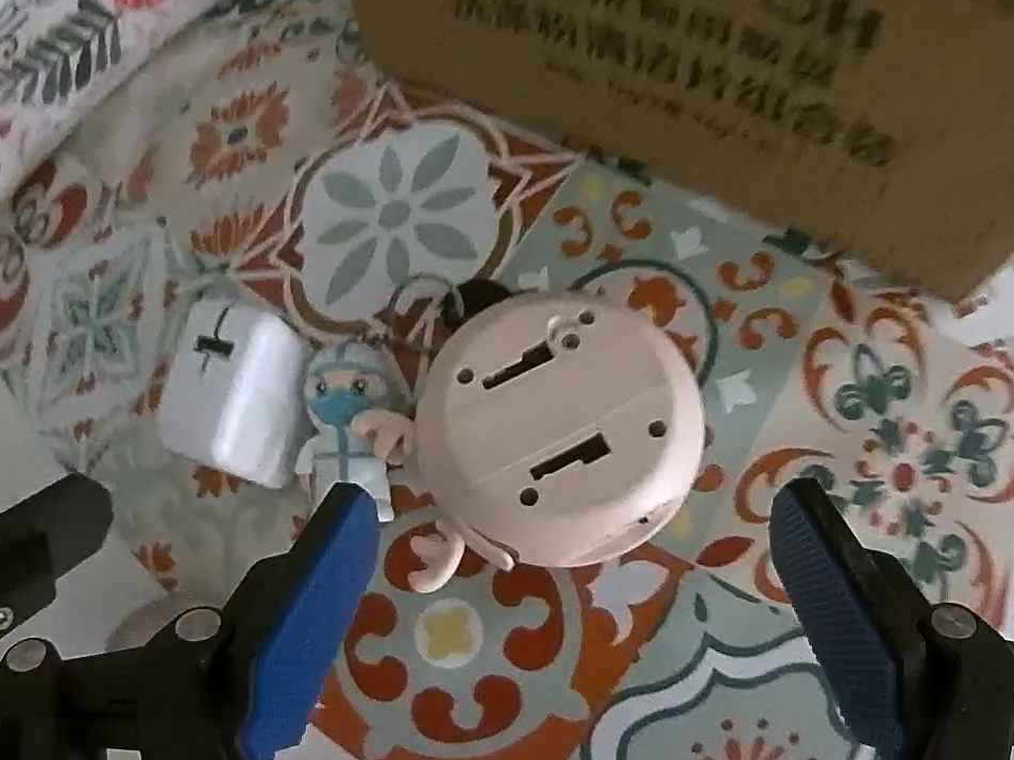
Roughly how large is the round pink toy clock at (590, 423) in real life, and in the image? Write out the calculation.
True size ~ 7.2 cm
Edge pixels: (410, 453), (702, 406)
Size in the image = sqrt((702 - 410)**2 + (453 - 406)**2) = 296 px
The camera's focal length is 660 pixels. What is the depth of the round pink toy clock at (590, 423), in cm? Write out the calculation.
Depth = focal length * true size / size in the image = 660 * 7.2 / 296 = 16.1 cm
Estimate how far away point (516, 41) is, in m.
0.19
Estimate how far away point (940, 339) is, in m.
0.19
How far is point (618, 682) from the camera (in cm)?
15.6
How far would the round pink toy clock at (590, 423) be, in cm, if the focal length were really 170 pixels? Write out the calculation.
Depth = focal length * true size / size in the image = 170 * 7.2 / 296 = 4.1 cm
